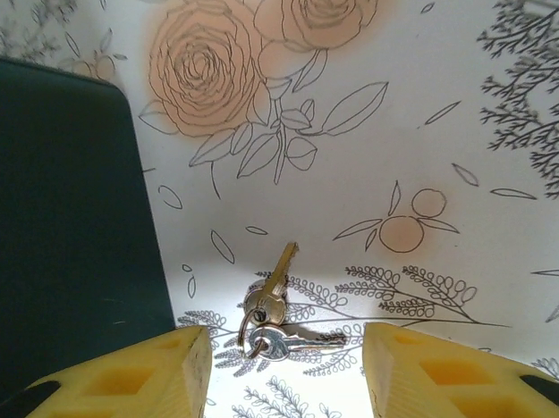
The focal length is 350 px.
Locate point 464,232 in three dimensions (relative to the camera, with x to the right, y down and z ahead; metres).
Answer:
(0.049, 0.006, 0.091)

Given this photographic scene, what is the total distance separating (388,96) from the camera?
0.092m

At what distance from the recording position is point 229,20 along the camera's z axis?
0.102 m

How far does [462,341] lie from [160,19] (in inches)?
5.18

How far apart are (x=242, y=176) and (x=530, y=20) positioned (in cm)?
8.3

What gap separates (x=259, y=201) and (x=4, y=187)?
6.3cm

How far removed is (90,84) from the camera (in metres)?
0.106

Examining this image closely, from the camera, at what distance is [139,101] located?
117 millimetres

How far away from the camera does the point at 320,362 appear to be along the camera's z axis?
11.0cm

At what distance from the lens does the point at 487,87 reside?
84mm

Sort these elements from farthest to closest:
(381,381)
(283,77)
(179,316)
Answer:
1. (179,316)
2. (283,77)
3. (381,381)

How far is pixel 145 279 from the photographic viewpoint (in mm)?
114

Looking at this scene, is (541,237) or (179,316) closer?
(541,237)

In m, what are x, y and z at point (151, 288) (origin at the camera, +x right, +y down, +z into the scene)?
(-0.043, 0.026, 0.117)

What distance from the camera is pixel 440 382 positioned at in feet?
0.241

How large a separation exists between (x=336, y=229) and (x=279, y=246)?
19 millimetres
